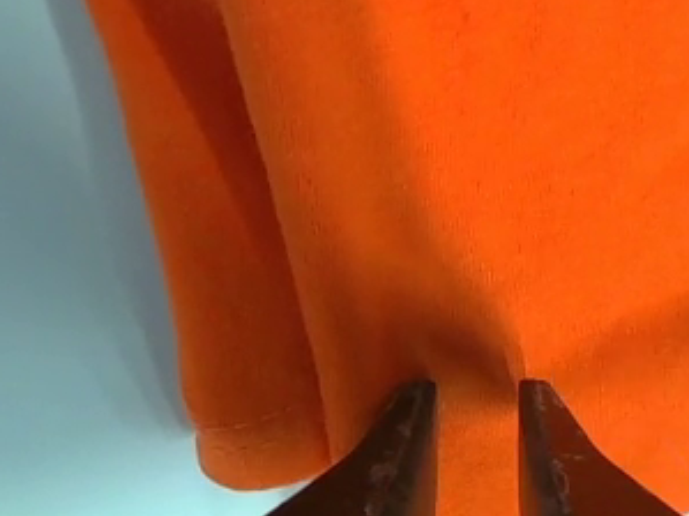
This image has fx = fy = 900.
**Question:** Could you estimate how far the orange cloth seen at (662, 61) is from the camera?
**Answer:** 148 millimeters.

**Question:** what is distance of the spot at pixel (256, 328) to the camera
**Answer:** 145 millimeters.

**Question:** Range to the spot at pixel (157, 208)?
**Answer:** 131 millimeters.

